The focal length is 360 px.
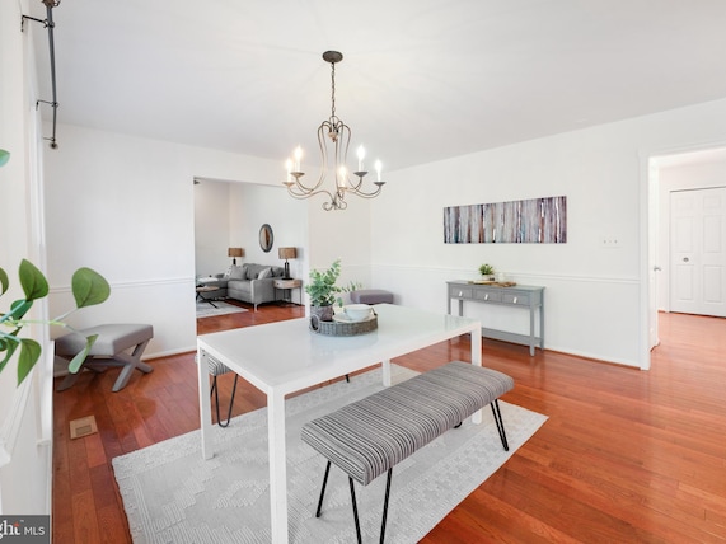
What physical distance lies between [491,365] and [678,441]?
154cm

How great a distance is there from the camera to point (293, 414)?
103 inches

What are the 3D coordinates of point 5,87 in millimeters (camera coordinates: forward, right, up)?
(1086, -1058, 548)

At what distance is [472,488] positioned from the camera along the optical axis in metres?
1.82

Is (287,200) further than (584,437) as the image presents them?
Yes

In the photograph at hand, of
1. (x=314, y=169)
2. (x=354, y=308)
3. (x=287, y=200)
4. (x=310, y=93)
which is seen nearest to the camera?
(x=354, y=308)

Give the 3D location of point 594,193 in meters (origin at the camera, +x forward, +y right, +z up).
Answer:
(3.61, 2.33, 0.79)

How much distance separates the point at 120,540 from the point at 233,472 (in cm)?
54

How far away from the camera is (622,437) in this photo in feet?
7.32

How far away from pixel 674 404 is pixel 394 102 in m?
3.14

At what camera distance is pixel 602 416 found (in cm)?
251

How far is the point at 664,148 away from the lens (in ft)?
10.4

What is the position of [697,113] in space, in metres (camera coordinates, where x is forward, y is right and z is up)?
(3.02, 2.84, 1.34)

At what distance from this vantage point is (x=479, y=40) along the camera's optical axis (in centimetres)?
205

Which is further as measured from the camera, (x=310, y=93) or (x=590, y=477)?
(x=310, y=93)

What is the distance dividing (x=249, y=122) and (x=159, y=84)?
2.84 ft

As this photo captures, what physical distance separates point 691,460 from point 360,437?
1.96 metres

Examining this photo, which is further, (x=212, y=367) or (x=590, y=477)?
(x=212, y=367)

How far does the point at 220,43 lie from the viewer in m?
2.08

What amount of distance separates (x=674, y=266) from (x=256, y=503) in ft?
23.1

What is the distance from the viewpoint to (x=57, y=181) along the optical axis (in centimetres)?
346

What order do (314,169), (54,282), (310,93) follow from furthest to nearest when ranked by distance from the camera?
1. (314,169)
2. (54,282)
3. (310,93)

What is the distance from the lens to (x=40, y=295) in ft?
1.61
